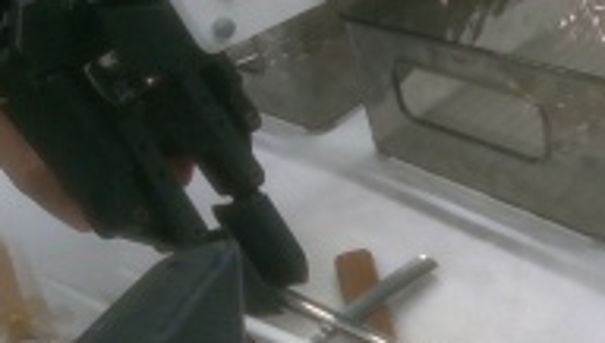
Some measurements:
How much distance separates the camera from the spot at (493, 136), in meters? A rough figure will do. Approx. 0.30 meters.
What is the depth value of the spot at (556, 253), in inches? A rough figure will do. Approx. 11 inches.
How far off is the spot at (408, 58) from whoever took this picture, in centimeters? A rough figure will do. Approx. 30 centimeters.
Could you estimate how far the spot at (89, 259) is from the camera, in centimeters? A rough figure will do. Approx. 35 centimeters.
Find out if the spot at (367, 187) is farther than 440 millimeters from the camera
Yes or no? No.
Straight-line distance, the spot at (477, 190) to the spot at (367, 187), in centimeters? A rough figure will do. Approx. 6 centimeters.
